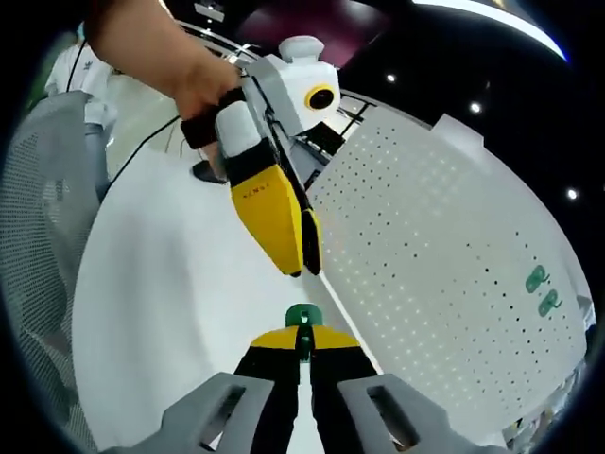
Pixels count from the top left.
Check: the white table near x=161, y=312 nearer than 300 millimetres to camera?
Yes.
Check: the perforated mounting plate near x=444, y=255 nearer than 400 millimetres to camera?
Yes.
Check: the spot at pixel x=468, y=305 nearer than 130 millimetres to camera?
No.
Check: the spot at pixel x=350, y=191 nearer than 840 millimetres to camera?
Yes.
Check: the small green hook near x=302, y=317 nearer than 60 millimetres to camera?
No.
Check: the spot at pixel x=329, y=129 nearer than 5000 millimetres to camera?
Yes.
